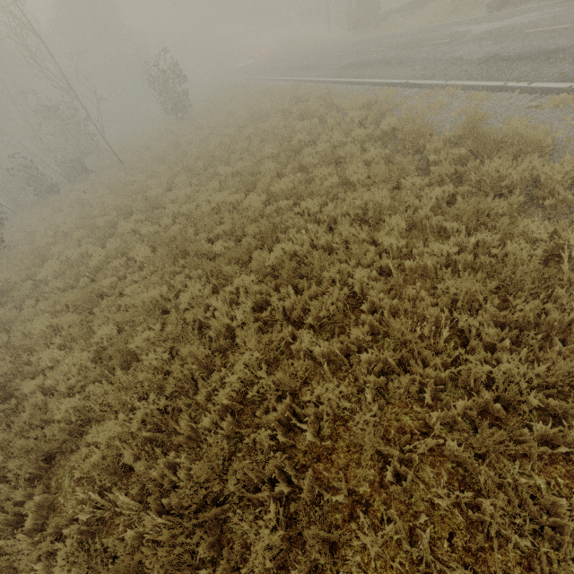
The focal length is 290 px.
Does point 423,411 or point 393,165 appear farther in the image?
point 393,165

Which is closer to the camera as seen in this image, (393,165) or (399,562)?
(399,562)

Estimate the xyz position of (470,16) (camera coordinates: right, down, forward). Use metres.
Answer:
(9.96, -14.68, 15.59)

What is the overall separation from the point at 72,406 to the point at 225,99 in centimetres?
2541

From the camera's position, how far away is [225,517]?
329cm

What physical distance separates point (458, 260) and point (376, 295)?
4.78 feet

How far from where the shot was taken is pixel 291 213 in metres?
7.14

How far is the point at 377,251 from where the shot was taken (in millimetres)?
5172

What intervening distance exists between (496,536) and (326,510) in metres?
1.51

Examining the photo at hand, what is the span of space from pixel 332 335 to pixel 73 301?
6.93 meters

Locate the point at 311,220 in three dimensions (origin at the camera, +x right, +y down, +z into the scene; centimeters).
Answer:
(59, -161, 690)

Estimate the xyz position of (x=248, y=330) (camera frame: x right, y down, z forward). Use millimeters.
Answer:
(-625, 713, 4707)

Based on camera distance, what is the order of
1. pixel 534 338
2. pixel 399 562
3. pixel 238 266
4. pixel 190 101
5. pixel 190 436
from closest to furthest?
pixel 399 562
pixel 534 338
pixel 190 436
pixel 238 266
pixel 190 101

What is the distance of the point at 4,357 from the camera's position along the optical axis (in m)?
6.73

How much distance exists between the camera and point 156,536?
10.4ft

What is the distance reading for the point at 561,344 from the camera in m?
3.09

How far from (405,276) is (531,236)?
1.76 meters

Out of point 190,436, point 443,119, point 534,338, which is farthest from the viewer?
point 443,119

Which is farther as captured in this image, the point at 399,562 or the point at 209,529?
the point at 209,529

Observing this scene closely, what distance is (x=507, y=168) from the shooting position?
5180 mm

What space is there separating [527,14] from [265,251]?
49.7ft

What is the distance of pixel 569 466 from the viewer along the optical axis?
2.62 metres
